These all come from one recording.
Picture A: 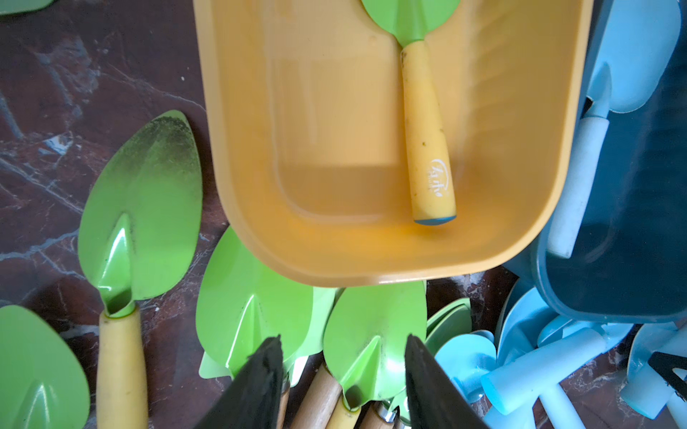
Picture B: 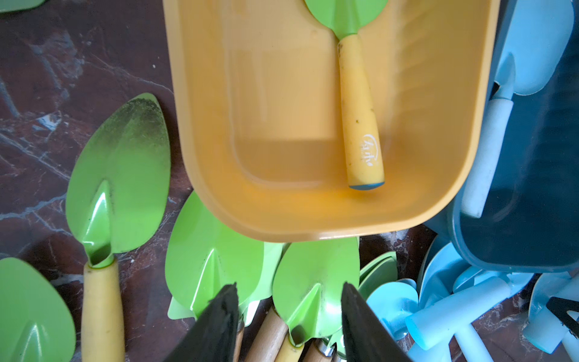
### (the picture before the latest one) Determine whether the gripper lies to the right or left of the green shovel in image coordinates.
right

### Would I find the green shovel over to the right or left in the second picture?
left

